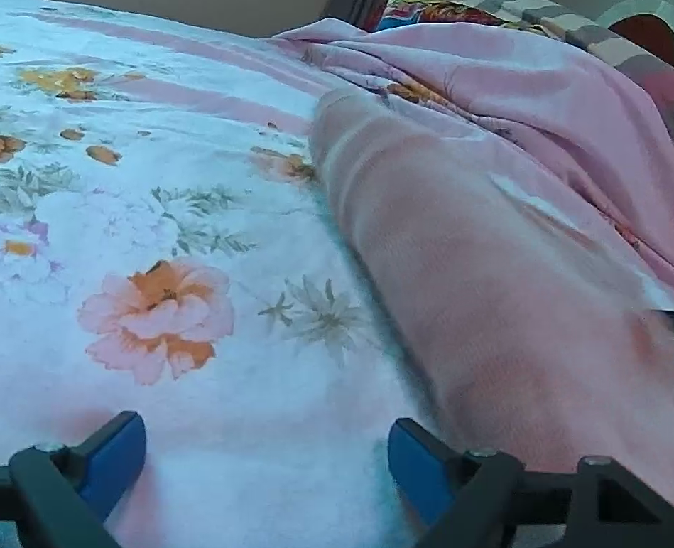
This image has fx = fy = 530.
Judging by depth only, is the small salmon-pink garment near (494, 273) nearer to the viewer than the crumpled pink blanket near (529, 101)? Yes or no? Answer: Yes
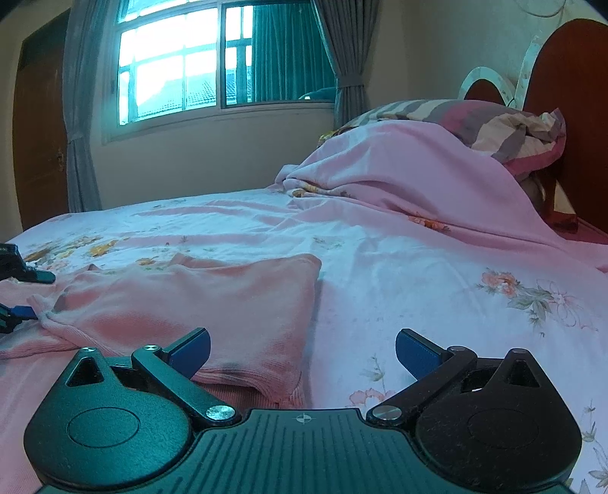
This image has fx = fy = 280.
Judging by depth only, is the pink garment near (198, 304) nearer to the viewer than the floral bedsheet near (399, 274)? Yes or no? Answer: Yes
